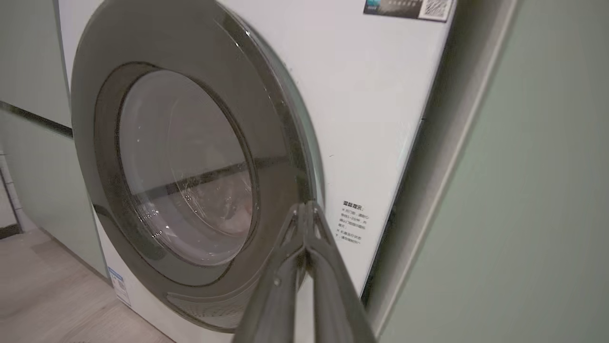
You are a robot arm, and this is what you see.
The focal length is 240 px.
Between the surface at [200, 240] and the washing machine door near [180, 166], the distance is 5.1 in.
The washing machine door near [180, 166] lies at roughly 14.5 in from the camera.
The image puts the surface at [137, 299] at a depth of 20.8 in.
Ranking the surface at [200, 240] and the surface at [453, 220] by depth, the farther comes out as the surface at [200, 240].
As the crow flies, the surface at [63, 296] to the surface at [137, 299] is 13.2 in.
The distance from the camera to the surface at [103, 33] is 11.7 in.
